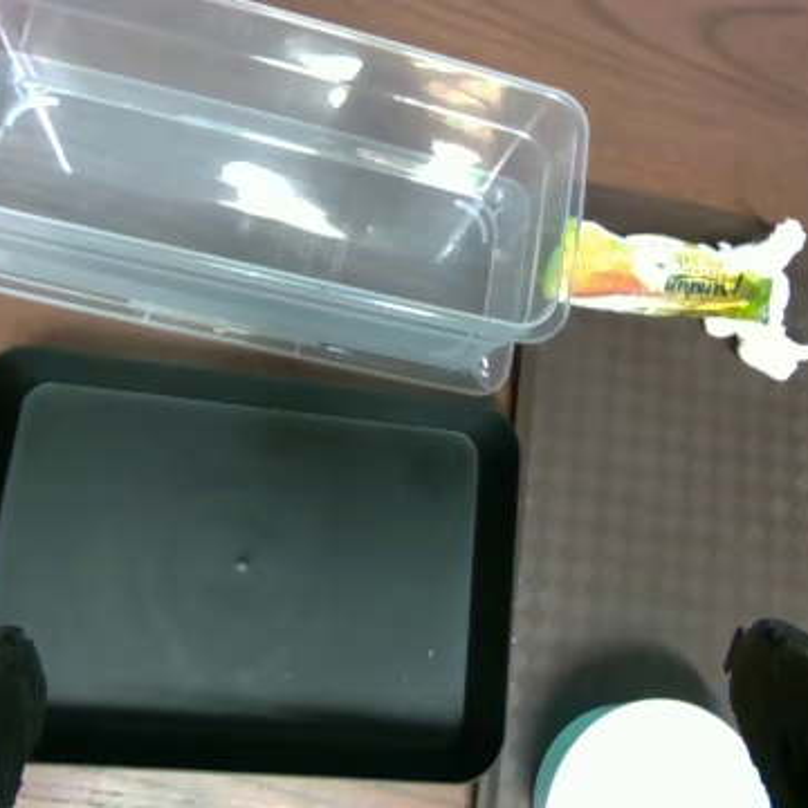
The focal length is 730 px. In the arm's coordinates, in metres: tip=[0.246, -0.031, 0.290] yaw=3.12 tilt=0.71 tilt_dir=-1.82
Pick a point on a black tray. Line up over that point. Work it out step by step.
Black tray: at (232, 535)
Spot straight below the gripper: (267, 597)
Gap right in the picture ~ -0.020 m
Gap up in the picture ~ 0.032 m
Picture right, in the arm's axes = (cos(yaw), sin(yaw)) = (cos(3.12), sin(3.12)) = (-1.000, 0.022)
Picture up, in the arm's axes = (-sin(yaw), cos(yaw)) = (-0.022, -1.000)
Move = gap right * picture right + gap up * picture up = -0.020 * (-1.000, 0.022) + 0.032 * (-0.022, -1.000) = (0.019, -0.032) m
New position = tip + move = (0.246, -0.031) + (0.019, -0.032) = (0.265, -0.063) m
Distance to move = sqrt(0.019**2 + (-0.032)**2) = 0.037 m
Already lined up (within 0.02 m)? 0.037 >= 0.02, so no
